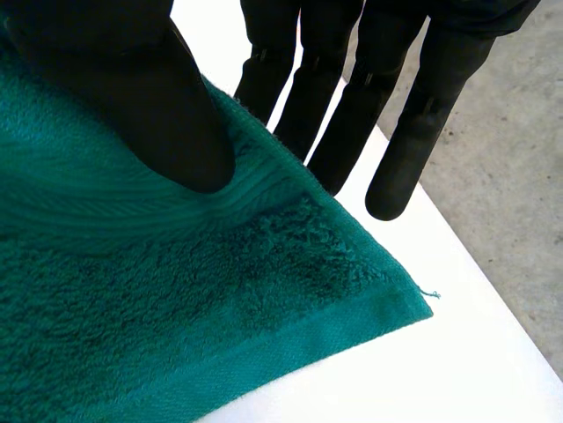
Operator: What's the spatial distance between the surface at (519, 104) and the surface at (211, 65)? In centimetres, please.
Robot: 41.4 cm
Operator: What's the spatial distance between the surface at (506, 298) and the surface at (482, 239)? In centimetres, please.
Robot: 9.4 cm
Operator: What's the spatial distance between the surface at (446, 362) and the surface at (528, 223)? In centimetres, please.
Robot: 30.2 cm
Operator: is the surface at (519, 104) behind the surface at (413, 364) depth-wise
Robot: yes
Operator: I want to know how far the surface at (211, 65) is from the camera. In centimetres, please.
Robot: 27.4 cm
